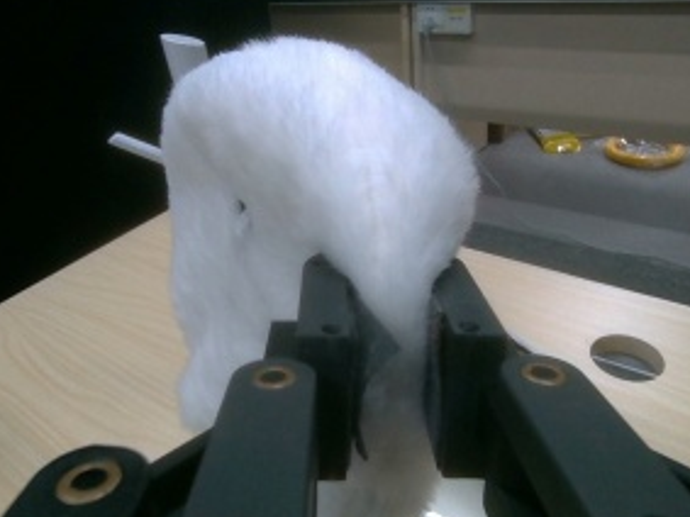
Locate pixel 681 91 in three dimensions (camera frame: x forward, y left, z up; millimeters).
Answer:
(1358, -853, 425)

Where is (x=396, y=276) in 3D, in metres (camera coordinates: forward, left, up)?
(0.086, -0.008, -0.003)

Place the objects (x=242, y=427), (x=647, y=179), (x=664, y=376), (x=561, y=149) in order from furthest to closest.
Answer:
(x=561, y=149) → (x=647, y=179) → (x=664, y=376) → (x=242, y=427)

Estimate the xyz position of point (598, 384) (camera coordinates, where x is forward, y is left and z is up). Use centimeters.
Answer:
(38.3, -18.1, -9.0)

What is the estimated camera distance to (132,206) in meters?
1.208

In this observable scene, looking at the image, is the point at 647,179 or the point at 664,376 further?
the point at 647,179

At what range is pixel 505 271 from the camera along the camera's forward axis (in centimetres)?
50.3

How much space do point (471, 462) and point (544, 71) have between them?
164.1 cm

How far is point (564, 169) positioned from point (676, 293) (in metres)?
0.781

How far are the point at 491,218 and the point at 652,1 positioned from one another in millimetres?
777

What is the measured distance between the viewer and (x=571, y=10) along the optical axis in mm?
1394

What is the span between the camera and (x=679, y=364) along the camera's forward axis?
38.9 centimetres

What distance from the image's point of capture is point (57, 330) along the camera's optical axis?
1.625 feet

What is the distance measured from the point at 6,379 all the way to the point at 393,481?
1.524 ft

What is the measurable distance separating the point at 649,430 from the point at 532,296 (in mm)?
149

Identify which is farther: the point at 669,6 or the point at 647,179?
the point at 647,179

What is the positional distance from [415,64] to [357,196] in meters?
1.753

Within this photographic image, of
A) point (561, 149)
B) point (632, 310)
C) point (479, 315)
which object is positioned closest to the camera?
point (479, 315)

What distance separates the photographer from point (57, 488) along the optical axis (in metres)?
0.053

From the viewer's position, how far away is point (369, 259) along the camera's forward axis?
8.6 cm

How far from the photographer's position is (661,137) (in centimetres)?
144.4

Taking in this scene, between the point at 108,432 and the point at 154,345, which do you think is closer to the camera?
the point at 108,432

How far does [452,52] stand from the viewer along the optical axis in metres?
1.638
